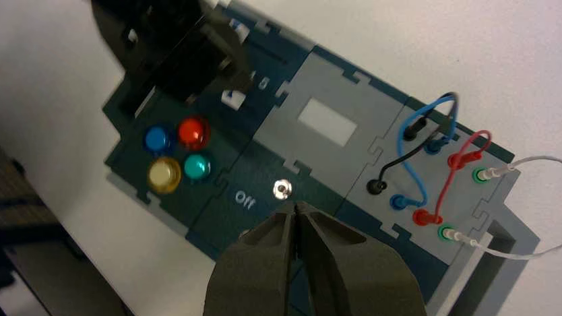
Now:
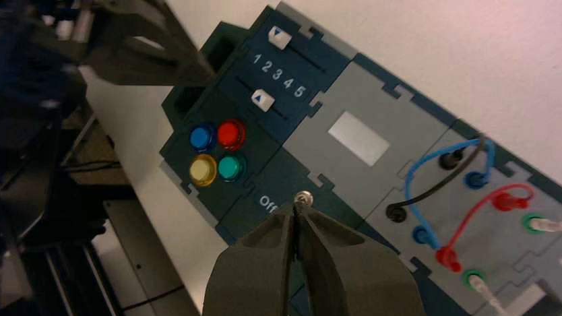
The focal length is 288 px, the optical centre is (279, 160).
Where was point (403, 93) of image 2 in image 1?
[361, 78]
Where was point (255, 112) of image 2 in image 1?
[217, 107]
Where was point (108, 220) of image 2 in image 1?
[14, 272]
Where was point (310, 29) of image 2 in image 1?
[267, 24]
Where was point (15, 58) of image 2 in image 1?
moved
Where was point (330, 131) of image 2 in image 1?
[300, 118]
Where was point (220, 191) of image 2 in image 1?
[187, 194]
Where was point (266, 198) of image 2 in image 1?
[242, 193]
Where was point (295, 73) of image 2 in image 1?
[256, 66]
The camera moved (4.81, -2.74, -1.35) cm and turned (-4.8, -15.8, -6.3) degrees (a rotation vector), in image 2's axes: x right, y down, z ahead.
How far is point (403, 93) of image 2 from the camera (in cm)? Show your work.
Match in image 1: (361, 78)
Lens distortion: small
With the camera's turn undone = (361, 78) rotated by (4.8, 15.8, 6.3) degrees = (473, 54)
Disparity in x = 473 - 403 = 70 px
Pixels from centre = 473 - 279 = 194 px
Depth = (focal length · move right - pixels from centre · move ahead) / disparity = (288 · 4.81 - 194 · (-1.35)) / 70 = (1385.28 - (-261.9)) / 70 = 1647.18 / 70 = 23.5 cm
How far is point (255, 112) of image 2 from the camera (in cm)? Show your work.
Match in image 1: (217, 107)
Lens distortion: small
With the camera's turn undone = (217, 107) rotated by (4.8, 15.8, 6.3) degrees = (304, 81)
Disparity in x = 304 - 255 = 49 px
Pixels from centre = 304 - 279 = 25 px
Depth = (focal length · move right - pixels from centre · move ahead) / disparity = (288 · 4.81 - 25 · (-1.35)) / 49 = (1385.28 - (-33.75)) / 49 = 1419.03 / 49 = 29.0 cm
